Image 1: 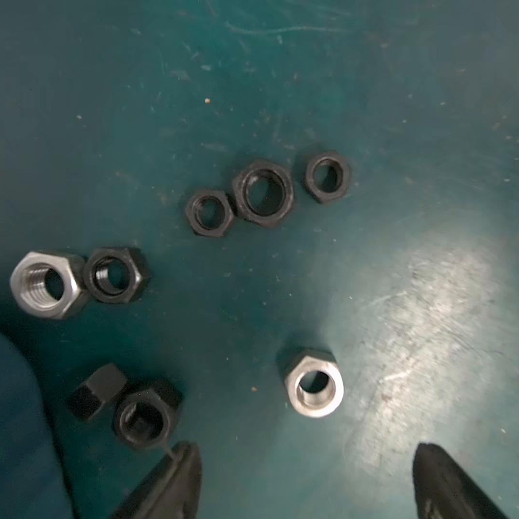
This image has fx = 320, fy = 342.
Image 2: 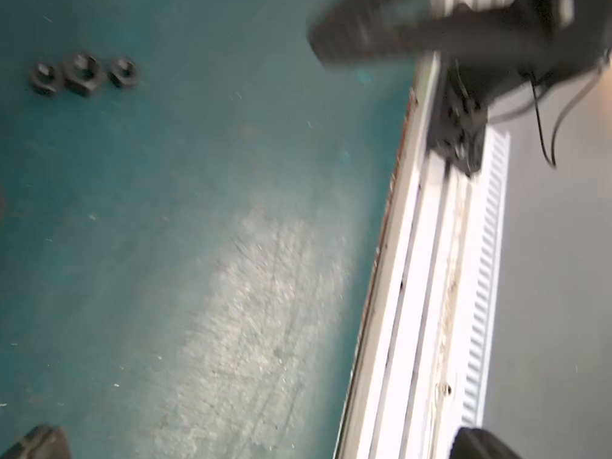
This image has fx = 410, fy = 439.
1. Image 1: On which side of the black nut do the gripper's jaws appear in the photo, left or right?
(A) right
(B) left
A
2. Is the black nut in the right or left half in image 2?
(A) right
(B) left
B
